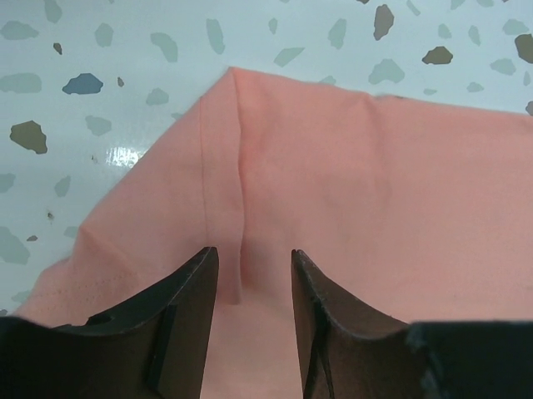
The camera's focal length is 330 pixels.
Looking down the gripper's axis, how far ahead of the tips is the salmon fabric near x=404, y=194?
Approximately 2.0 inches
So if I just push forward from here, do I pass within 2 inches of the salmon fabric near x=404, y=194?
No
